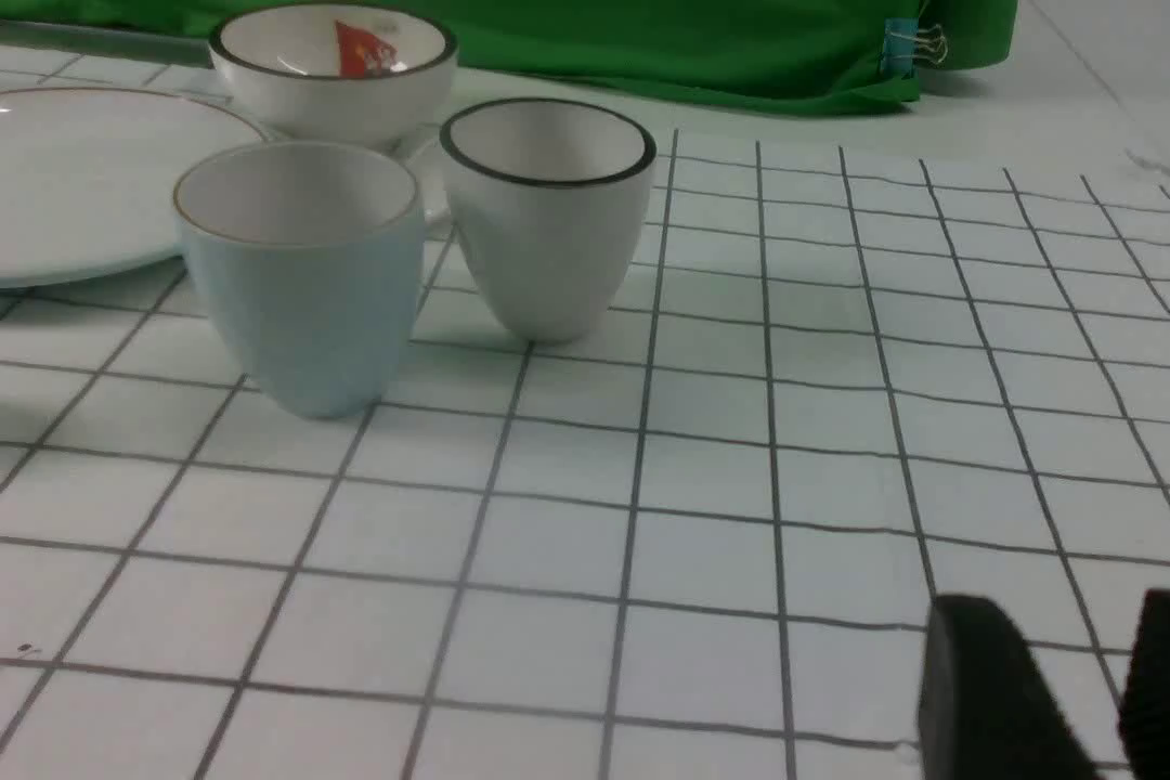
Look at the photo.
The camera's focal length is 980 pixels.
Can you estimate how long the cup @ <300, 212> is? (Unit: millimeters) Just the number.
96

Depth check: which is nearer the camera, the bowl @ <329, 93> or the cup @ <300, 212>?
cup

how far away is the green cloth @ <758, 55> from the camera in this shot
(Unit: millimeters) Just the number.
614

